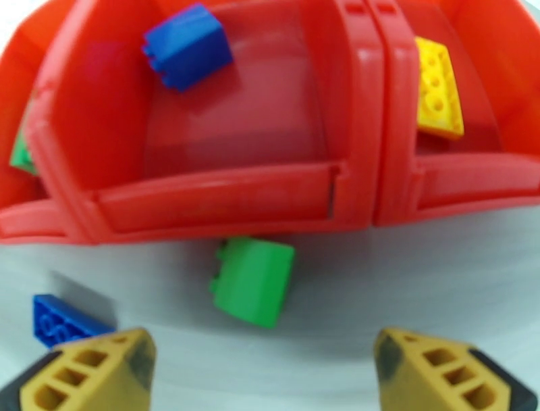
1. Could a small leftward step, from the camera's view, help line the gripper up with the blue lego seen at [186, 47]?
yes
2. Cropping away the upper part of the picture bit by bit, which of the yellow lego seen at [439, 106] or the green lego seen at [250, 284] is the last to remain?
the green lego
3. Which direction, left or right, would the green lego seen at [250, 284] need to go to end up on the other side of the yellow lego seen at [439, 106] as seen by the camera?
right
4. To drag the yellow lego seen at [439, 106] toward the centre of the photo, which way should it be pulled, right or left?
left
5. If the camera pans left, does the blue lego seen at [186, 47] leave the frame earlier or later than whatever is at the centre right now?
later
6. To drag a selection box from the center of the green lego seen at [250, 284] to the center of the blue lego seen at [186, 47] in top-origin pixel coordinates, would the y displacement be negative or positive?
negative
